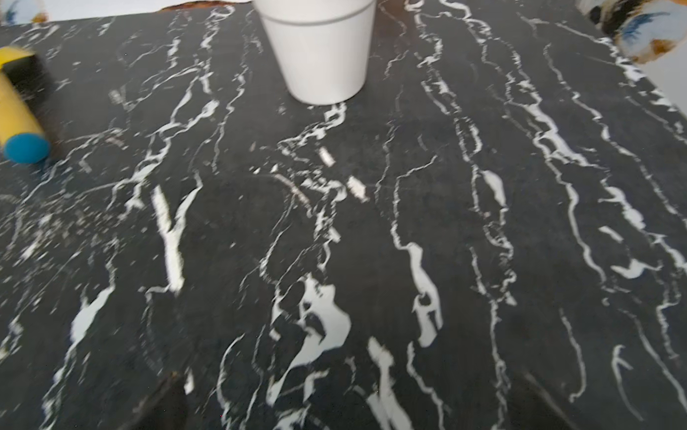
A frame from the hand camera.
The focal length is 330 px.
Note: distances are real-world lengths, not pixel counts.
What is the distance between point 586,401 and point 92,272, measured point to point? 10in
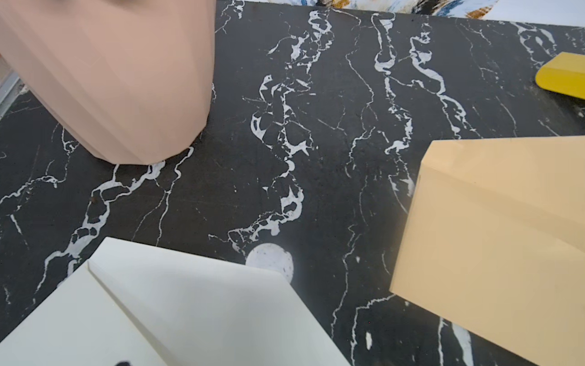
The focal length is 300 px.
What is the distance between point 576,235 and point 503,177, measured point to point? 2in
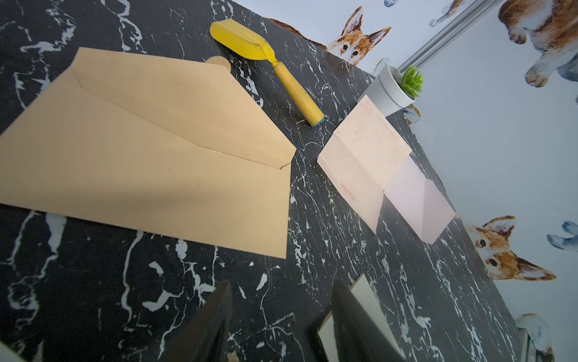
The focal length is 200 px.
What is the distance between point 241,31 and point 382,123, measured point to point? 11in
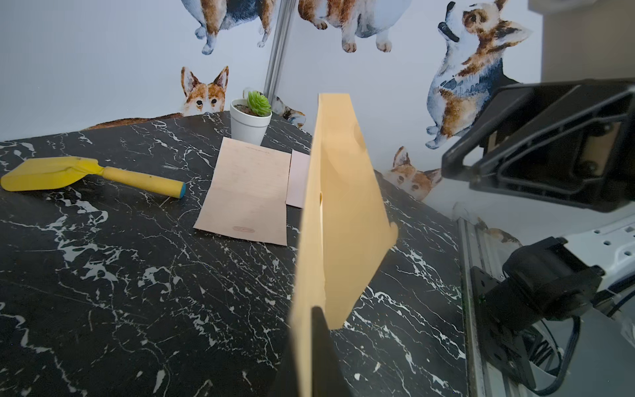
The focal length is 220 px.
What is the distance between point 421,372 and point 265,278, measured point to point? 9in
